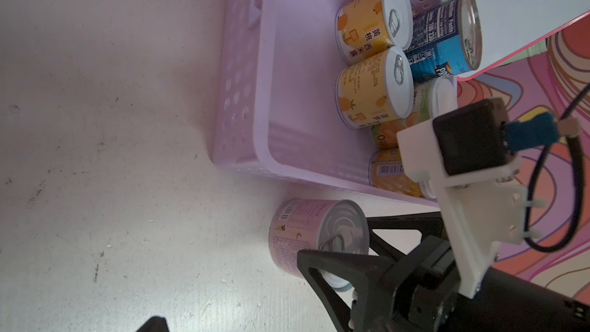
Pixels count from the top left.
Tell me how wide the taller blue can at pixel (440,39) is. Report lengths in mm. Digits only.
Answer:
87
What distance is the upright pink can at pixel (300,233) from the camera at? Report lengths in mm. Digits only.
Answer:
215
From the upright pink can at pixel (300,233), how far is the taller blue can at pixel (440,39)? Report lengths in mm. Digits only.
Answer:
275
